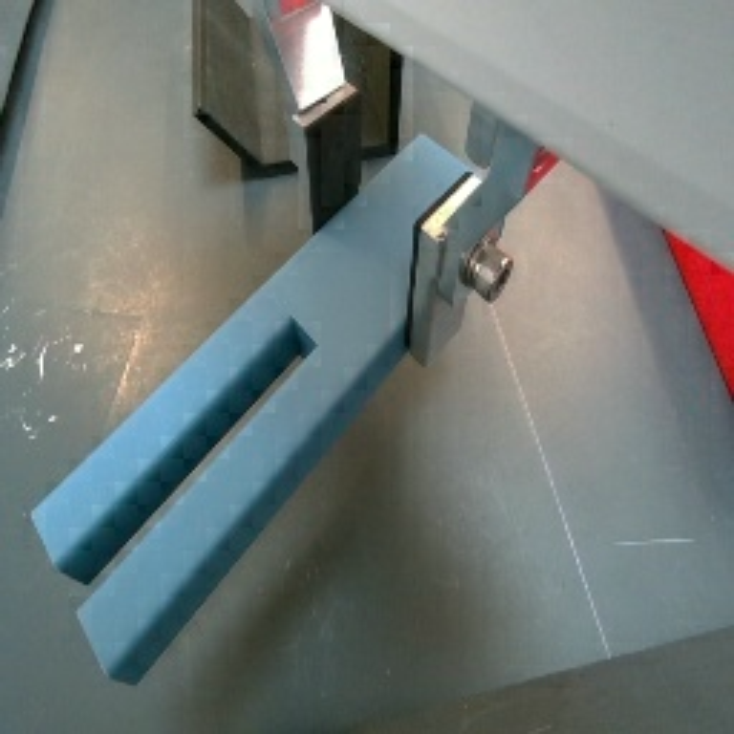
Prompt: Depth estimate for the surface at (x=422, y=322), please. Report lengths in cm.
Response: around 13.2 cm

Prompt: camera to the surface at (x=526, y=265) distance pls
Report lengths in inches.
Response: around 8.8 in

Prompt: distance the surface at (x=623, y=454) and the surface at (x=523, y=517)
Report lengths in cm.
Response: around 4.9 cm

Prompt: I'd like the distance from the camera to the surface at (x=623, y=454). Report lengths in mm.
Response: around 182 mm

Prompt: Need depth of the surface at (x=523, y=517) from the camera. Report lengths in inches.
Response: around 6.7 in

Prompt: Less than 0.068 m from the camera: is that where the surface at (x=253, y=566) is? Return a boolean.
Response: false

